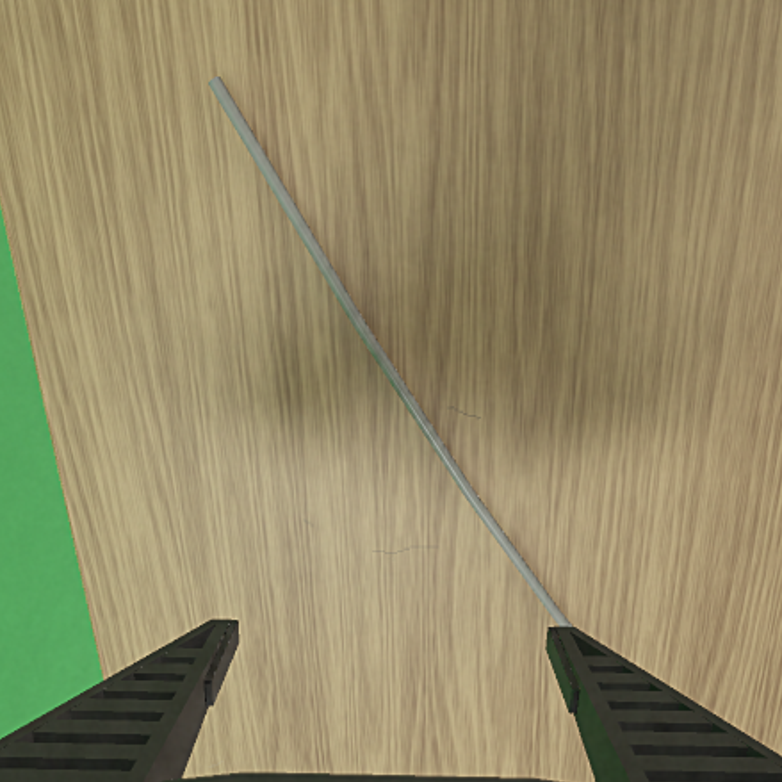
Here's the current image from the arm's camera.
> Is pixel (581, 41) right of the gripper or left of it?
right
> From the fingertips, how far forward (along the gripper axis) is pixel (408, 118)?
5.5 centimetres
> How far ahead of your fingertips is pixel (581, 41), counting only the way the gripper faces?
5.3 centimetres
